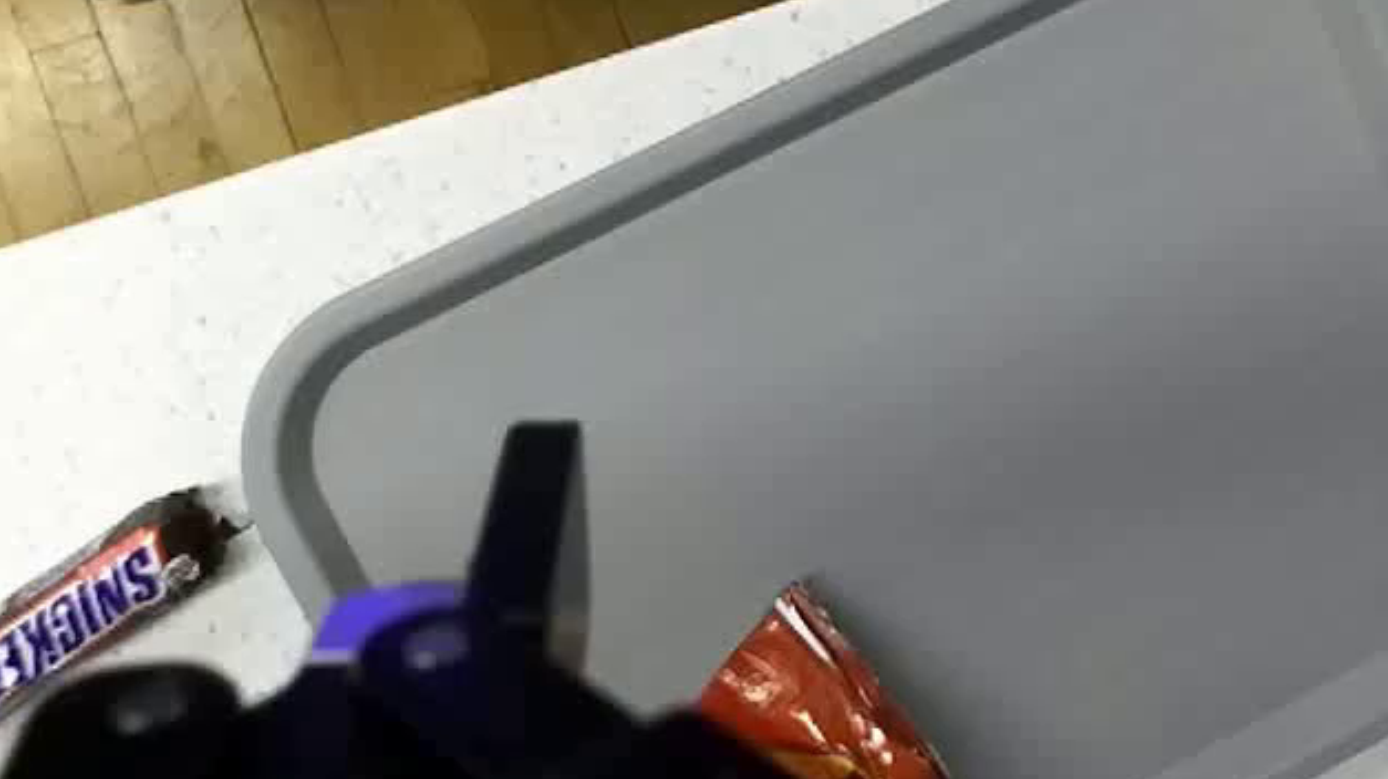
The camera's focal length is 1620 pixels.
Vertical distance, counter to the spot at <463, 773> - 17in
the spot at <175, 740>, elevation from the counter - 17in
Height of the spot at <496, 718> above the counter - 17in
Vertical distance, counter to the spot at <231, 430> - 0in
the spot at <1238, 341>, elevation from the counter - 0in
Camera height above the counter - 21in
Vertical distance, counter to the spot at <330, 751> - 17in
